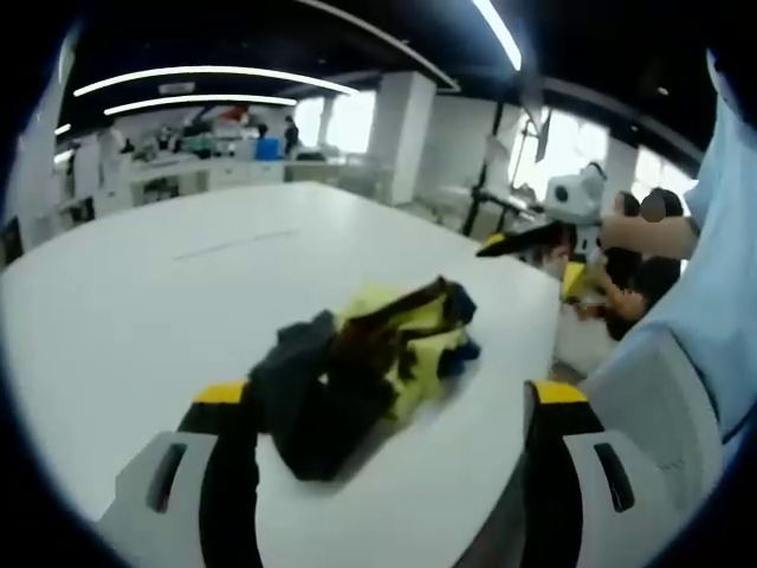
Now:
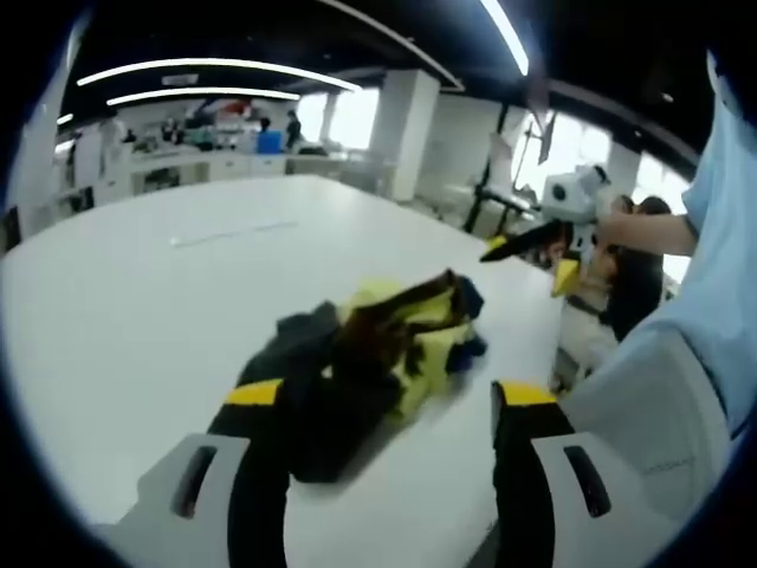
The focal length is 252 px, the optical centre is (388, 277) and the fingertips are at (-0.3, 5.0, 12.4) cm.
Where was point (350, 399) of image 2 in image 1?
[345, 403]
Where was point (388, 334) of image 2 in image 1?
[381, 342]
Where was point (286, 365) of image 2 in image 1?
[286, 371]
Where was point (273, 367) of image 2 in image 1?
[273, 374]
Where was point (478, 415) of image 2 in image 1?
[471, 419]
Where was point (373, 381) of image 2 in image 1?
[366, 387]
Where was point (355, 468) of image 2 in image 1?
[350, 468]
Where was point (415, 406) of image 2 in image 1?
[409, 410]
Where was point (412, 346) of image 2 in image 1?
[404, 352]
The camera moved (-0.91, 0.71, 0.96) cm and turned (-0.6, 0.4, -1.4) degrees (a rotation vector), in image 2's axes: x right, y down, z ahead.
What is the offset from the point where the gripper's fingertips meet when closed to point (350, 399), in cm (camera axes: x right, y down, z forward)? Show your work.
Match in image 1: (345, 403)
Lens distortion: too large to triangulate
Estimated depth ~ 15.9 cm
Right of the camera ~ -2.6 cm
Down from the camera ~ 8.5 cm
Offset = (right, down, depth) - fingertips = (-2.6, 8.5, 15.9) - (-0.3, 5.0, 12.4) = (-2.3, 3.5, 3.5) cm
Between the fingers? no
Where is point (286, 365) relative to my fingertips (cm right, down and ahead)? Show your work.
Match in image 1: (286, 371)
Lens distortion: too large to triangulate
Estimated depth ~ 18.6 cm
Right of the camera ~ -8.3 cm
Down from the camera ~ 7.2 cm
Offset = (right, down, depth) - fingertips = (-8.3, 7.2, 18.6) - (-0.3, 5.0, 12.4) = (-8.0, 2.2, 6.2) cm
Between the fingers? no
